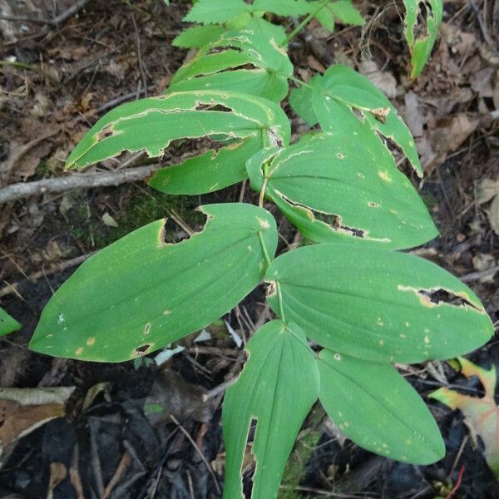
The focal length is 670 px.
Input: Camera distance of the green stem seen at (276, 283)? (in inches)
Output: 10.5 inches
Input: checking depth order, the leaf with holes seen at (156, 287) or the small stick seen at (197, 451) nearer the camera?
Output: the leaf with holes
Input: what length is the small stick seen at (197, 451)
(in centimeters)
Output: 4.8 centimeters
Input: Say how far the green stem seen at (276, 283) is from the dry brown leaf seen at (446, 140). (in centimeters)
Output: 18.9 centimeters
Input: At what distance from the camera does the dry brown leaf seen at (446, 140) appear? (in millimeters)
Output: 400 millimeters
